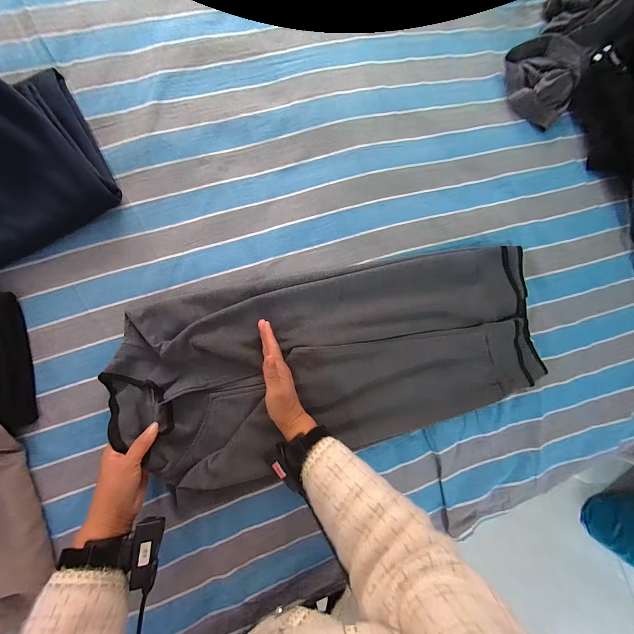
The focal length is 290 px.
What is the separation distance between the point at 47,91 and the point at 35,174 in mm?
147

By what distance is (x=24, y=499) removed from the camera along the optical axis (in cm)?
44.2

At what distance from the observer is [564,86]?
59.0 cm

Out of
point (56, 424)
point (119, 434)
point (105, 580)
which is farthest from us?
point (56, 424)

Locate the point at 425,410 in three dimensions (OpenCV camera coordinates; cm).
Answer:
(20.0, 17.2, 53.9)

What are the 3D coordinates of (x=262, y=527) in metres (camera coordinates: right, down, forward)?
(-0.094, 0.360, 0.500)

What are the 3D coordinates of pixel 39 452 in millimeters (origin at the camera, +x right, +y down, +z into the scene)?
(-436, 213, 459)

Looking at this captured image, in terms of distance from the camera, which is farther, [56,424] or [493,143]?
[493,143]

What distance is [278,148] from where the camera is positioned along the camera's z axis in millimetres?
537

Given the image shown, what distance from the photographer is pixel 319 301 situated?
524mm

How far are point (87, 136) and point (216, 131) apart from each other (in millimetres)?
207

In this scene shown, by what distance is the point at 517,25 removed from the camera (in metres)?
0.633

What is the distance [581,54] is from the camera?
22.96 inches

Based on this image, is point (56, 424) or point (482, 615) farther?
point (56, 424)

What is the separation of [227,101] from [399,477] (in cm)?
75.2

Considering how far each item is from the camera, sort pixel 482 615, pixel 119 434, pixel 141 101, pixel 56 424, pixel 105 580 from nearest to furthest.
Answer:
pixel 482 615 → pixel 105 580 → pixel 119 434 → pixel 56 424 → pixel 141 101

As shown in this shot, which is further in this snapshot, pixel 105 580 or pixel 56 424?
pixel 56 424

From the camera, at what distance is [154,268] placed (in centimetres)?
50.7

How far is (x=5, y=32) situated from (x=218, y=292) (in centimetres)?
56.3

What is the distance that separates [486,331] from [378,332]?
0.678 ft

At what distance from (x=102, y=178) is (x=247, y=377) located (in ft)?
1.337

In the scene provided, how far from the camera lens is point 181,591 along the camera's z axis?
46.3 centimetres

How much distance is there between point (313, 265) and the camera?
1.761 feet
